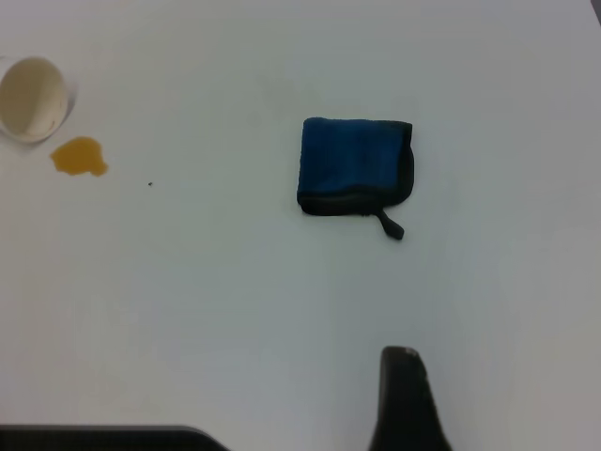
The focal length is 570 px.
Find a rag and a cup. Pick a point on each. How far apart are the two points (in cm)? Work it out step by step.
Rag: pixel (352, 162), depth ≈ 57.0 cm
Cup: pixel (36, 99), depth ≈ 64.0 cm
Gap in the image plane ≈ 35.3 cm
Depth gap = 64.0 − 57.0 = 7.0 cm
Total distance = √(gap in the image plane² + depth gap²) = √(35.3² + 7.0²) = 36.0 cm
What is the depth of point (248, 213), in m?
0.568
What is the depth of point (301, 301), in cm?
51.6
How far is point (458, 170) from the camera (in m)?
0.582
